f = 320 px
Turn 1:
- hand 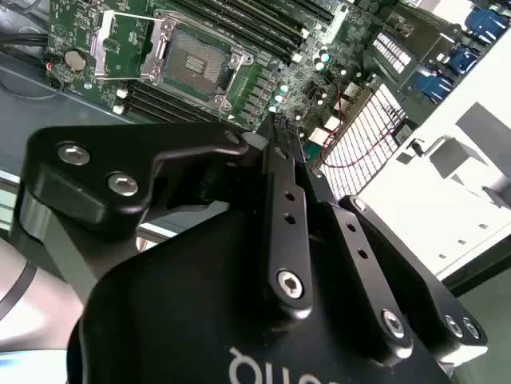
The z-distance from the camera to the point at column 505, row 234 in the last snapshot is 478 millimeters.
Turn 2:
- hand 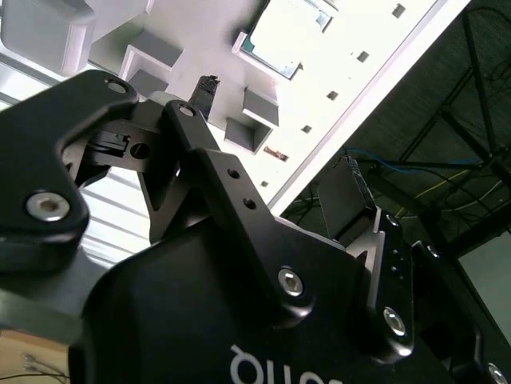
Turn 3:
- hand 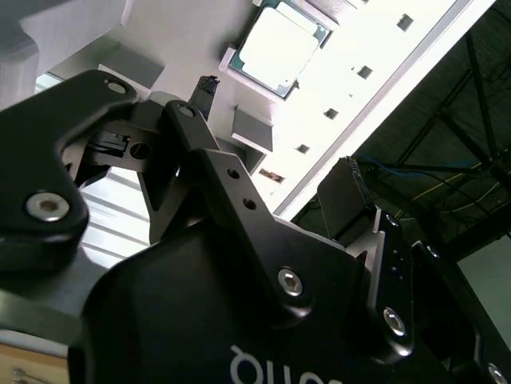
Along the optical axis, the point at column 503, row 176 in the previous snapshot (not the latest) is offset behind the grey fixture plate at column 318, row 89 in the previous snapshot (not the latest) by 738 millimeters.
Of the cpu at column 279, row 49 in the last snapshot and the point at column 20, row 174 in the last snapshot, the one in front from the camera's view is the point at column 20, row 174 in the last snapshot.
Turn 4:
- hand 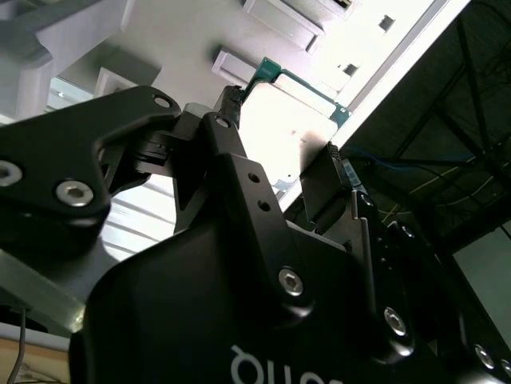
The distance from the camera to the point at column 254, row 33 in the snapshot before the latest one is 200 millimeters.
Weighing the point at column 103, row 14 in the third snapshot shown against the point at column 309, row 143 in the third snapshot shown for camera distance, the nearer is the point at column 103, row 14 in the third snapshot shown.
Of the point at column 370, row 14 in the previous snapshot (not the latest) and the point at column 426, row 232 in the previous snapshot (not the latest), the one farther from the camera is the point at column 426, row 232 in the previous snapshot (not the latest).
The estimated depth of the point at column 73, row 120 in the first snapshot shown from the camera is 323 millimeters.
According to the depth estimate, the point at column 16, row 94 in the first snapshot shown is 307 millimeters from the camera.
